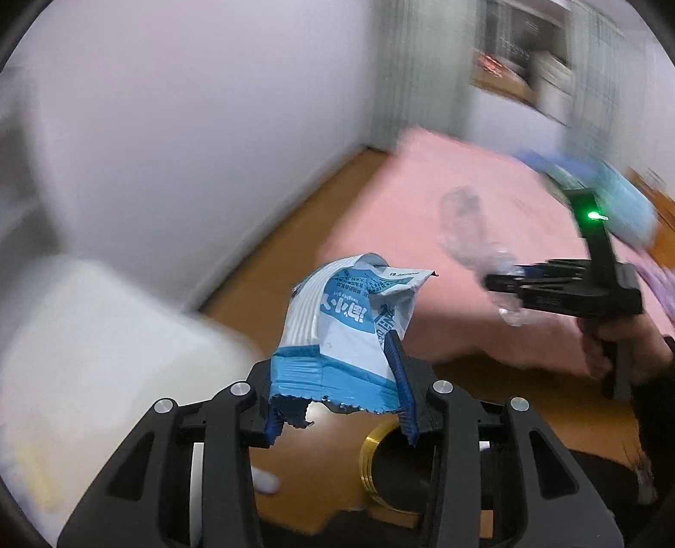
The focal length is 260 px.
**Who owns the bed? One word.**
Unknown

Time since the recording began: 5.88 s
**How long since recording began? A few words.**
5.88 seconds

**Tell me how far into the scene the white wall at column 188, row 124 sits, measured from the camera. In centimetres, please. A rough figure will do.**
62 centimetres

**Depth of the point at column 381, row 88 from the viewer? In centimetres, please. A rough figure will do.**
213 centimetres

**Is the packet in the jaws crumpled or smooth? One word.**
Crumpled

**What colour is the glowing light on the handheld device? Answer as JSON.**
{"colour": "green"}

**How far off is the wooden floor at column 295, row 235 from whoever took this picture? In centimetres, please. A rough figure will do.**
141 centimetres

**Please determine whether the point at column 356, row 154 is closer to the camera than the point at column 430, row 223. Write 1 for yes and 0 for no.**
0

